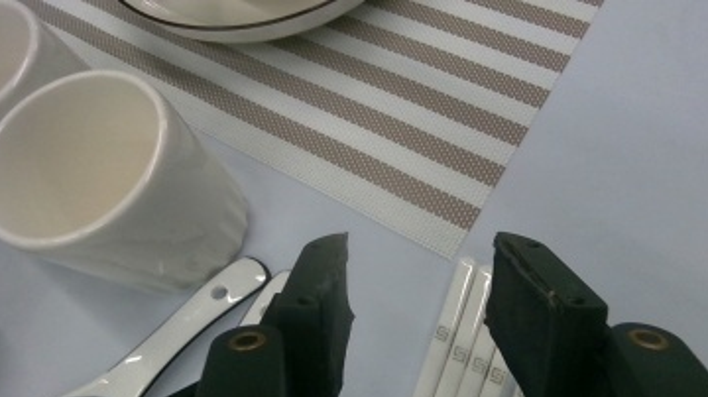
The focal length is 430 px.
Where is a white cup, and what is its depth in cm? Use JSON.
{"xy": [91, 187], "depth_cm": 16.1}
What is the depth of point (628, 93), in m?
0.19
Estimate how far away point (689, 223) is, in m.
0.17
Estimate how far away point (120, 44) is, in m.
0.24
